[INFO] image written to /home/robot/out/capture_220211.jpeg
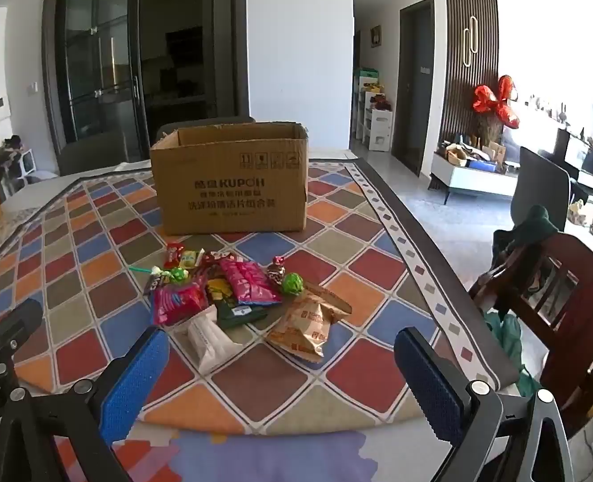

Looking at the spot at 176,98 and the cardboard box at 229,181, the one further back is the spot at 176,98.
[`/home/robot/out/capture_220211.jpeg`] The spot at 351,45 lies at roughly 4.1 feet from the camera.
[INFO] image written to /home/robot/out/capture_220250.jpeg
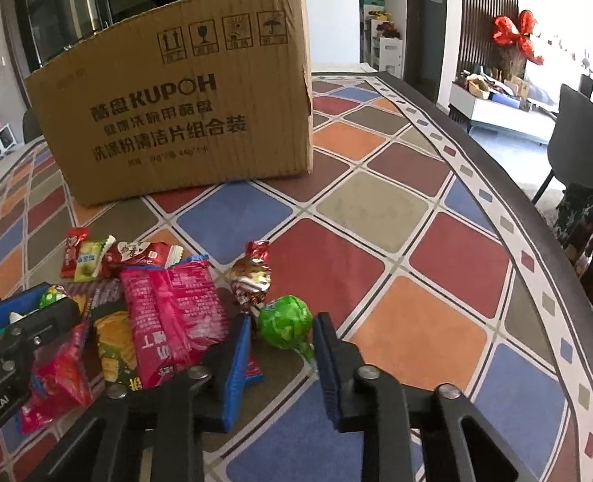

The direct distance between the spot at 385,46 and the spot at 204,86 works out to 11.6 feet.
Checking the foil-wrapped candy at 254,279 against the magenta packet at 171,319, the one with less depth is the magenta packet.
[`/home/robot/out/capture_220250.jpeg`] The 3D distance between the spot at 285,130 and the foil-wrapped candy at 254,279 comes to 0.4 feet.
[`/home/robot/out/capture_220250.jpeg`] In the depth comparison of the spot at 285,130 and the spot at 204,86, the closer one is the spot at 204,86.
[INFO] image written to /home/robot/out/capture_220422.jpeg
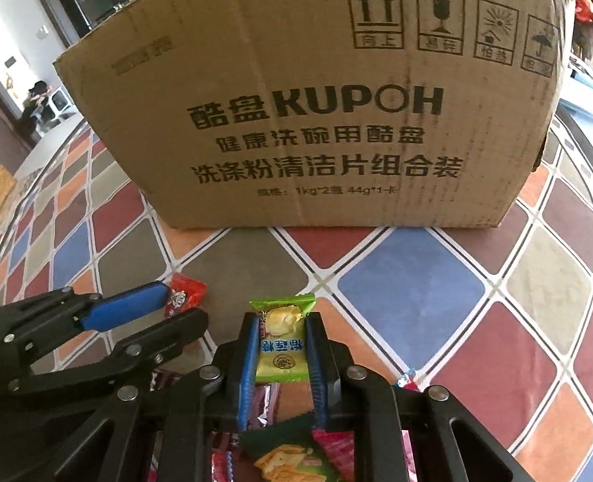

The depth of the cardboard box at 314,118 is 0.3 feet.
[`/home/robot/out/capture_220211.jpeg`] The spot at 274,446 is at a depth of 0.6 feet.
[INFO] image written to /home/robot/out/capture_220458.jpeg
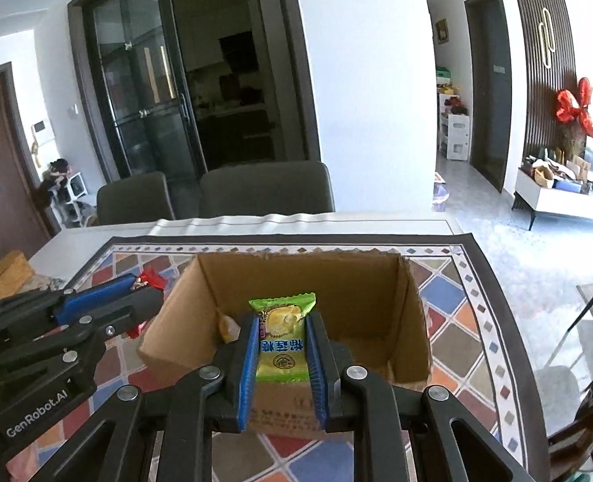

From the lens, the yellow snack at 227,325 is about 1.1 feet away.
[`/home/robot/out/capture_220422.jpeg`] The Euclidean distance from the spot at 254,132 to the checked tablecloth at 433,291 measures 0.4 feet.
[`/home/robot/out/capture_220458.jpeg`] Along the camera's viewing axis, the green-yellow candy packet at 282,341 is 0.3 feet out.
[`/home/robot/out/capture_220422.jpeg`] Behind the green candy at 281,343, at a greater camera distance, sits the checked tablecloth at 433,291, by 0.1 feet.
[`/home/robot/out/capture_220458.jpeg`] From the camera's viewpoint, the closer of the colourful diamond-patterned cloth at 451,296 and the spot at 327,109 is the colourful diamond-patterned cloth at 451,296.
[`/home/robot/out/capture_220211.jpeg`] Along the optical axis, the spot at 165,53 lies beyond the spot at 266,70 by 4.5 feet.
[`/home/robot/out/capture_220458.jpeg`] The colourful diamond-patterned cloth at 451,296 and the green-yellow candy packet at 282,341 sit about 1.3 feet from each other.
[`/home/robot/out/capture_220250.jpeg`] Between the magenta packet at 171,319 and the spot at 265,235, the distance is 0.3 feet.
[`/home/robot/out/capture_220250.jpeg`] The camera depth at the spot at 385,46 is 8.5 feet.
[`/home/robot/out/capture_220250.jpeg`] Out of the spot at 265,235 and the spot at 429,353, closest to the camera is the spot at 429,353.
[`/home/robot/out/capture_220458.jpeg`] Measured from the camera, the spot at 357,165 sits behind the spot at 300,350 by 4.0 feet.
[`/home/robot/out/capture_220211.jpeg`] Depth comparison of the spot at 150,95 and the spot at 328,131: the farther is the spot at 150,95.
